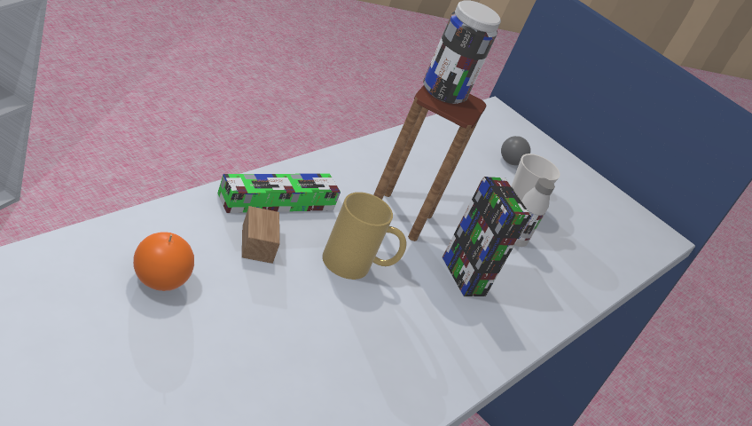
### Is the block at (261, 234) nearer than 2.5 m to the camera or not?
yes

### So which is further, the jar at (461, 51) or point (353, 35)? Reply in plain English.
Of the jar at (461, 51) and point (353, 35), the one with the larger depth is point (353, 35).

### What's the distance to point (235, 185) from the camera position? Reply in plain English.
The distance between the lens and point (235, 185) is 1.35 m.

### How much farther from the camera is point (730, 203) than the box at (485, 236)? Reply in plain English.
The range offset of point (730, 203) beyond the box at (485, 236) is 0.35 m.

